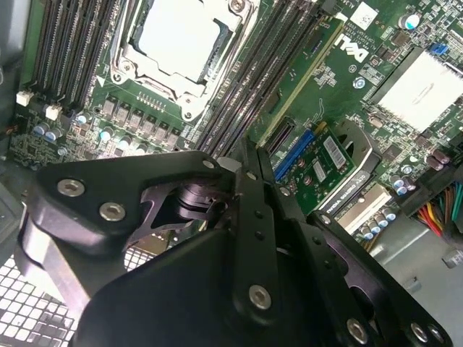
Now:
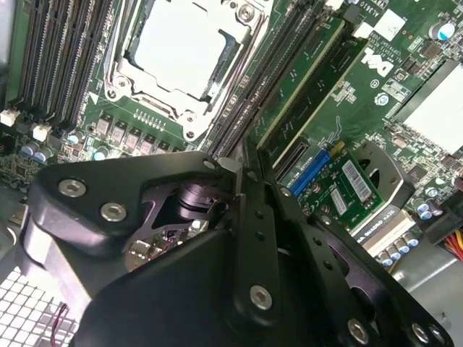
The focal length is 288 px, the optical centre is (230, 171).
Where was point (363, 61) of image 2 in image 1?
[342, 48]
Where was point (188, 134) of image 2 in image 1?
[186, 114]
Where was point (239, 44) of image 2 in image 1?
[232, 32]
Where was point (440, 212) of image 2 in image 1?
[414, 187]
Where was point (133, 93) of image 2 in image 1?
[137, 76]
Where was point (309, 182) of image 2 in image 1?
[296, 159]
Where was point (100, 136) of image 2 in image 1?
[106, 117]
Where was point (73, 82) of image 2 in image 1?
[82, 66]
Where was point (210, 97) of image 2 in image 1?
[206, 81]
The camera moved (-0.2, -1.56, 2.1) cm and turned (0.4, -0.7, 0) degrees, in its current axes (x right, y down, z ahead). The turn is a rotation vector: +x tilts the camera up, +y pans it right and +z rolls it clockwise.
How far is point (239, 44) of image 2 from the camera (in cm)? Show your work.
Match in image 1: (232, 32)
Lens distortion: small
With the camera's turn undone = (232, 32) rotated by (-0.4, 0.7, 0) degrees = (236, 34)
Shift in y = 34 - 44 = -10 px
Pixels from centre = 34 - 171 = -137 px
Depth = (focal length * move down - pixels from centre * move ahead) / shift = (288 * (-1.56) - (-137) * 2.1) / (-10) = (-449.28 - (-287.7)) / (-10) = -161.58 / (-10) = 16.2 cm
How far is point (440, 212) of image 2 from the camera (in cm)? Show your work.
Match in image 1: (414, 187)
Lens distortion: small
With the camera's turn undone = (414, 187) rotated by (-0.4, 0.7, 0) degrees = (419, 189)
Shift in y = 189 - 212 = -23 px
Pixels from centre = 189 - 171 = 18 px
Depth = (focal length * move down - pixels from centre * move ahead) / shift = (288 * (-1.56) - 18 * 2.1) / (-23) = (-449.28 - 37.8) / (-23) = -487.08 / (-23) = 21.2 cm
